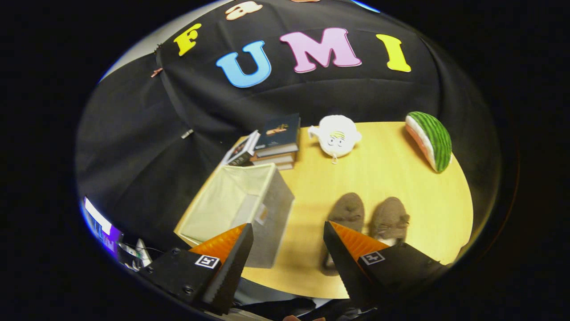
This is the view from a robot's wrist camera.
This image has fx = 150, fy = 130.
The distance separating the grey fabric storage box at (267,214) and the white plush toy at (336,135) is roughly 356 mm.
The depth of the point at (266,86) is 689 mm.
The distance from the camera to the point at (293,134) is 500 mm.
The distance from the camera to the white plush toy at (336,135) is 463 mm.
